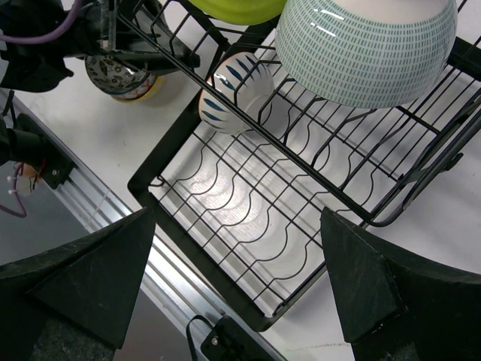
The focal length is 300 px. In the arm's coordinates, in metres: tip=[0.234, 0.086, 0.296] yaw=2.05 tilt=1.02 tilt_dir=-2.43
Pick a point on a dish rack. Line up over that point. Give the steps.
Dish rack: pixel (237, 201)
Where the gripper would land: (313, 212)
Offset right in the image ≈ -0.110 m
Offset up in the image ≈ 0.016 m
Image right, in the arm's axes = (cos(yaw), sin(yaw)) = (cos(2.05), sin(2.05)) = (-0.461, 0.887)
Image up, in the arm's axes = (-sin(yaw), cos(yaw)) = (-0.887, -0.461)
Move = offset right × image right + offset up × image up = -0.110 × (-0.461, 0.887) + 0.016 × (-0.887, -0.461) = (0.037, -0.105) m
Goal = tip + move = (0.234, 0.086) + (0.037, -0.105) = (0.271, -0.019) m
Distance to move = √(0.037² + (-0.105)²) = 0.111 m
Lined up before moving (within 0.02 m)? 0.111 ≥ 0.02, so no
